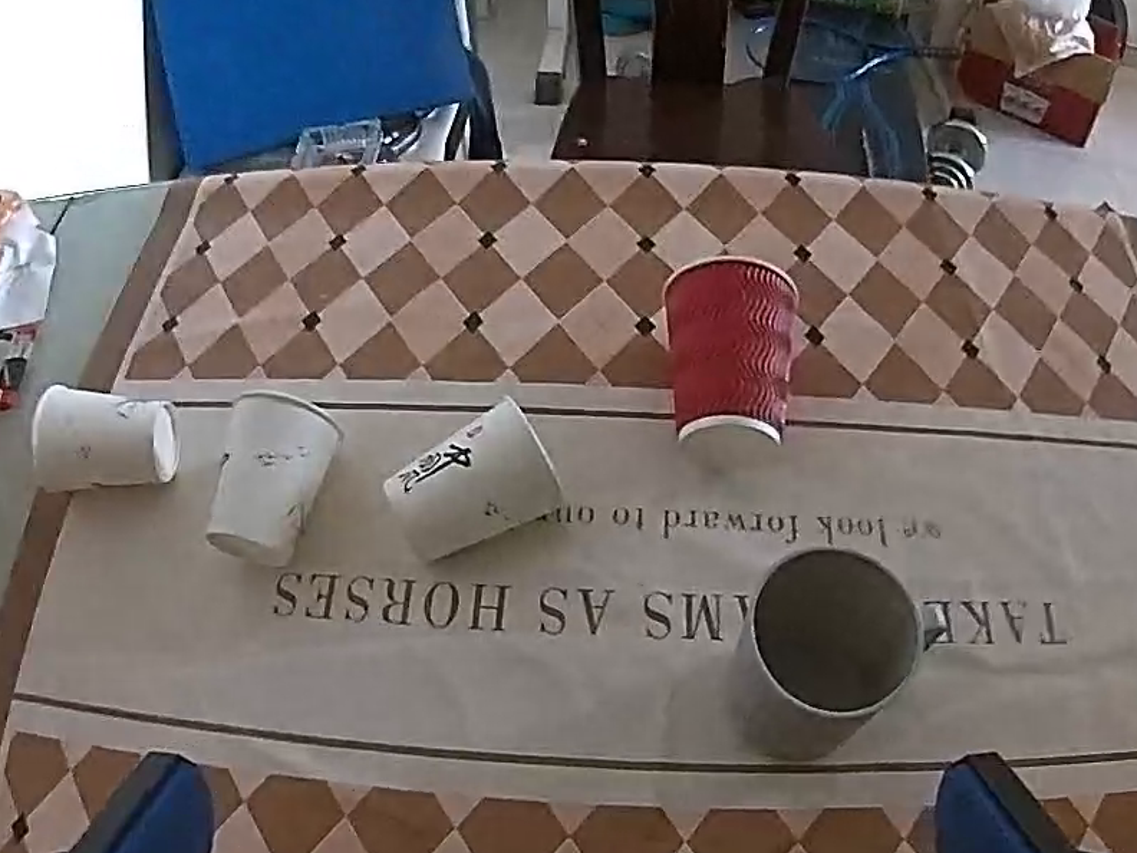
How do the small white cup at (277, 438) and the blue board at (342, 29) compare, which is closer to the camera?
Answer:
The small white cup
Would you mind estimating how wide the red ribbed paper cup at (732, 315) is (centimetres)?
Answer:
7.5 cm
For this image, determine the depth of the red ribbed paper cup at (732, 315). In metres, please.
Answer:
0.522 m
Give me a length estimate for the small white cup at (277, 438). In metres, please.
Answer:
0.101 m
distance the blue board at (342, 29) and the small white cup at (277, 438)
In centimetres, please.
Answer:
91.3 cm
